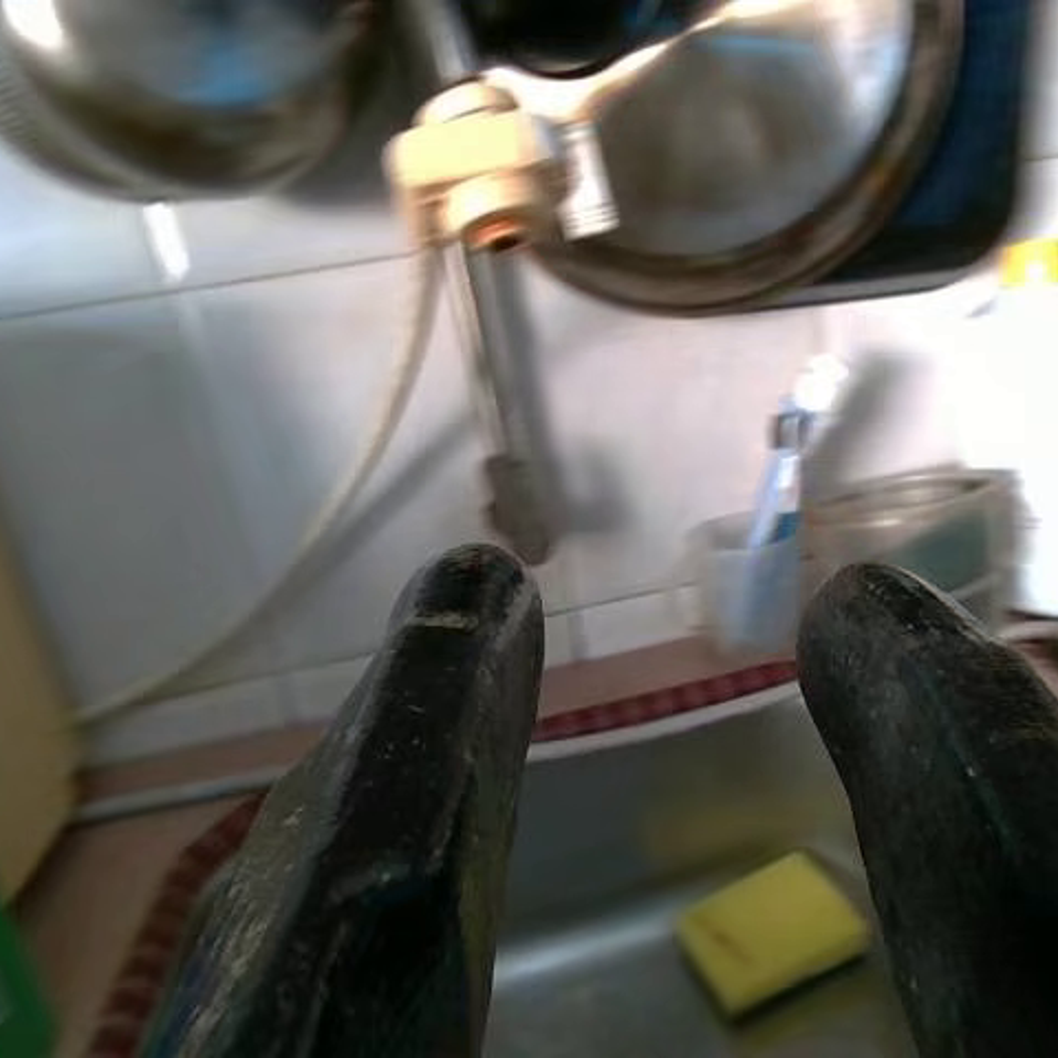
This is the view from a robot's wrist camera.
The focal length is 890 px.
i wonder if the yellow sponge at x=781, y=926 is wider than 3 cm Yes.
